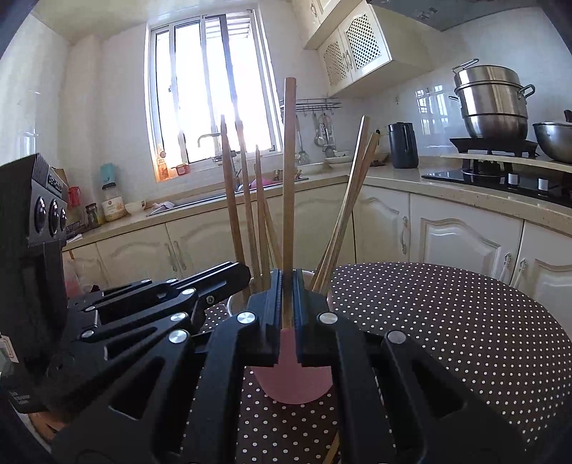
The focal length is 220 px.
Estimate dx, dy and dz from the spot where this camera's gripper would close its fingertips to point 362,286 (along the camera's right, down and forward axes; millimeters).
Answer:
(119, 69, 199)

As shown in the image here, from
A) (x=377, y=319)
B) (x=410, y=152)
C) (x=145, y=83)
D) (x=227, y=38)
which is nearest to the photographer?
(x=377, y=319)

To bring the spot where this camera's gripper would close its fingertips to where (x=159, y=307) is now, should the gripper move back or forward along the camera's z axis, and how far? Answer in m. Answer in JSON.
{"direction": "back", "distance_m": 0.033}

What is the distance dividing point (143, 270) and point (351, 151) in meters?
1.449

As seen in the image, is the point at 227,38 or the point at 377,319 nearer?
the point at 377,319

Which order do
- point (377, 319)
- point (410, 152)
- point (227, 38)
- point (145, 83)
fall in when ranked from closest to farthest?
point (377, 319)
point (410, 152)
point (145, 83)
point (227, 38)

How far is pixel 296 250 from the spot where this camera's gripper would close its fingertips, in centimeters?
92.4

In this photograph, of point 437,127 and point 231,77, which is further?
point 231,77

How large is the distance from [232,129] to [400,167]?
1168 mm

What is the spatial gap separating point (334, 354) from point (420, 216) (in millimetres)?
695

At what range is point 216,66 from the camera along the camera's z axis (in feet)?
4.402

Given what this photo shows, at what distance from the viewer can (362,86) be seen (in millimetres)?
1203

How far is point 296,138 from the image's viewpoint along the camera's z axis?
151.4 centimetres

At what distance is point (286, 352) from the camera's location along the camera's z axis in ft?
0.419

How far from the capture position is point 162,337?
0.226 ft

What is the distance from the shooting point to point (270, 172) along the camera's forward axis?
4.953 ft

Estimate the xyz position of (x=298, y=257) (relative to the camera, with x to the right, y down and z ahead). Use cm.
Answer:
(5.3, 17.8, 105.7)

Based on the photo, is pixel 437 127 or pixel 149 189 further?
pixel 149 189

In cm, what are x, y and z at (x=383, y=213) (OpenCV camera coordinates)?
(38.5, -2.6, 83.4)

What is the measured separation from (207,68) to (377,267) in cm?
176.2

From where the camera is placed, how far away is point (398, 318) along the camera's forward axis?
0.786 feet

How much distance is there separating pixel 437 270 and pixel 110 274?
129.1cm

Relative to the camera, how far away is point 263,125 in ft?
5.055

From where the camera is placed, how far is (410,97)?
1.083 m

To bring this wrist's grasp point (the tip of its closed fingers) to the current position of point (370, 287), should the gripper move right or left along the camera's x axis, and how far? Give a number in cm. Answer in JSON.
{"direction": "right", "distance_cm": 12.9}

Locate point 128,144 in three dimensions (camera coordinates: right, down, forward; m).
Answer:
(-1.119, -0.535, 1.184)

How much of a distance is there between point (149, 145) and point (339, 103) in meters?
1.438
